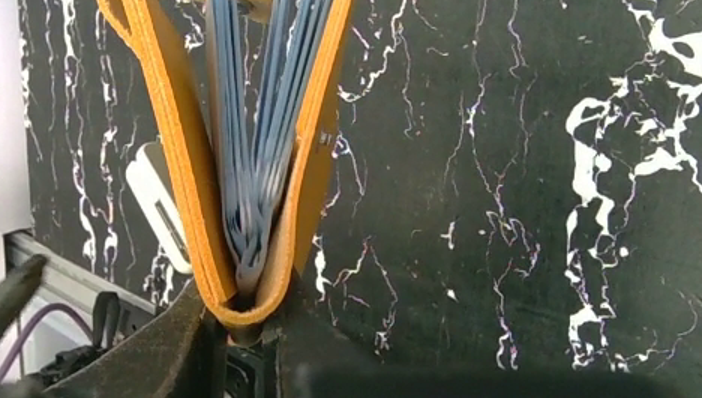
The z-distance from the camera to the surface at x=380, y=132 is 394 millimetres.
The z-distance from the camera to the surface at x=498, y=126 is 350 millimetres.
The z-distance from the camera to the surface at x=200, y=308 is 108 millimetres.
The z-distance from the camera to the surface at x=359, y=317 is 428 millimetres.
The z-distance from the camera to the surface at x=687, y=38 is 293 millimetres.
The z-distance from the camera to the surface at x=627, y=362 is 331 millimetres.
The z-distance from the camera to the surface at x=695, y=205 is 302 millimetres.
Going straight from the surface at x=627, y=362 to the surface at x=380, y=132 covers 178 millimetres.
